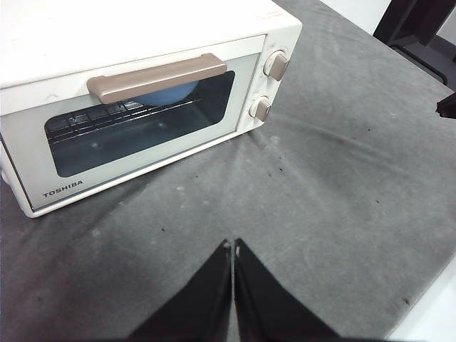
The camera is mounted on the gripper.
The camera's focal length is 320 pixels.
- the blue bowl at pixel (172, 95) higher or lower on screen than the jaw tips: higher
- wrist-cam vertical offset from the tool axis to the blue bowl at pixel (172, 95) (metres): 0.02 up
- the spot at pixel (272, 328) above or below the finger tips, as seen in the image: below
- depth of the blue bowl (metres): 0.36
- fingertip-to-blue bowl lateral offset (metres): 0.07 to the left
